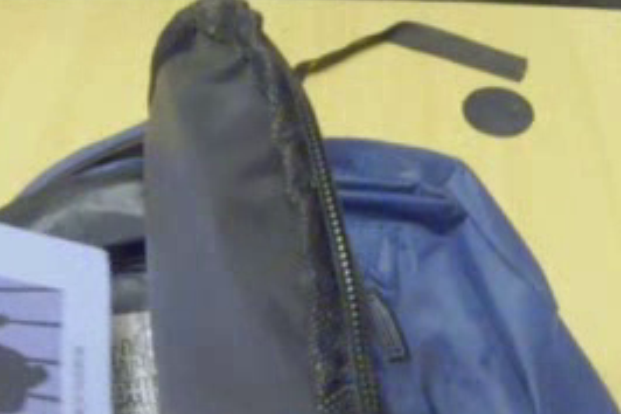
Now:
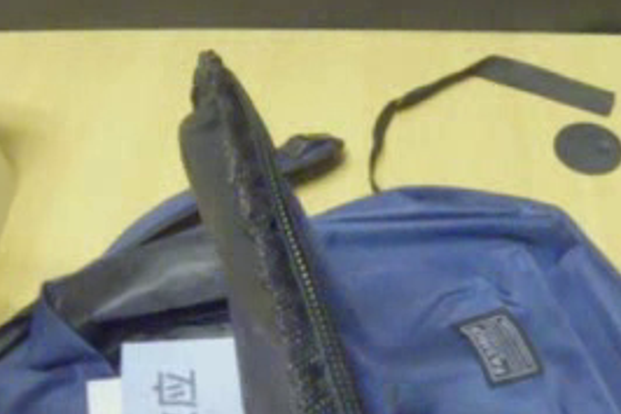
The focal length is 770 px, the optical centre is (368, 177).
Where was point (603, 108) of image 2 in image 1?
[514, 74]
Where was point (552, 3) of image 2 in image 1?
out of view
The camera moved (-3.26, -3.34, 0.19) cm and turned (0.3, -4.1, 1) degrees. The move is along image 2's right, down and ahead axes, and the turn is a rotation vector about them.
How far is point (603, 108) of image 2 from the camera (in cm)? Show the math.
Match in image 1: (514, 74)
Lens distortion: too large to triangulate
Estimated depth ≈ 63.5 cm
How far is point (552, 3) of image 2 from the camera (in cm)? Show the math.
Match in image 1: out of view, so can't triangulate
Estimated depth ≈ 66.3 cm
